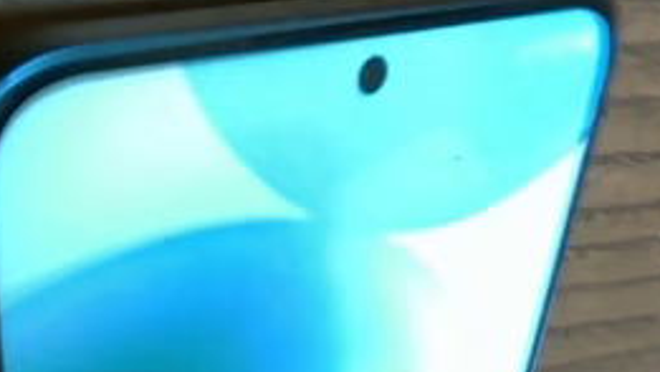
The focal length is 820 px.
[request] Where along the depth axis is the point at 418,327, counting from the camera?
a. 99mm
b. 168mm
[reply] a. 99mm
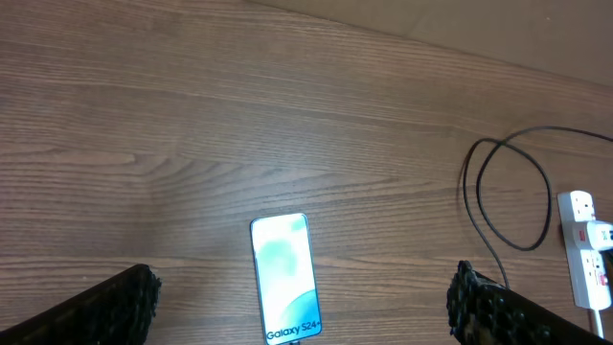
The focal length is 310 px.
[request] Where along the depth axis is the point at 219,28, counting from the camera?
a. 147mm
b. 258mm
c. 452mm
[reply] c. 452mm
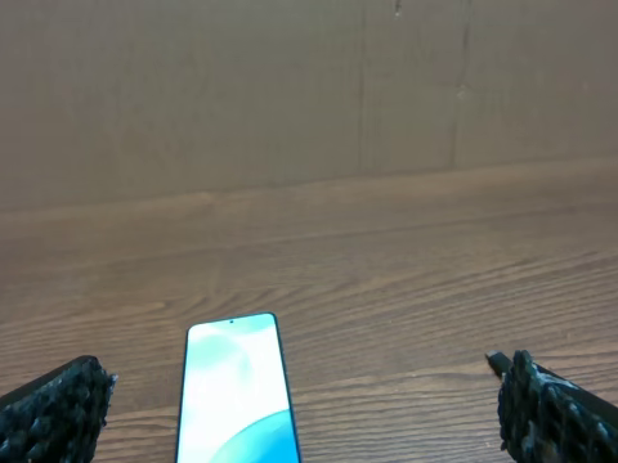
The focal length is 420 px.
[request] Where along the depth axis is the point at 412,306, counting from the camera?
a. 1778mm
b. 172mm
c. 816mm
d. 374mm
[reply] d. 374mm
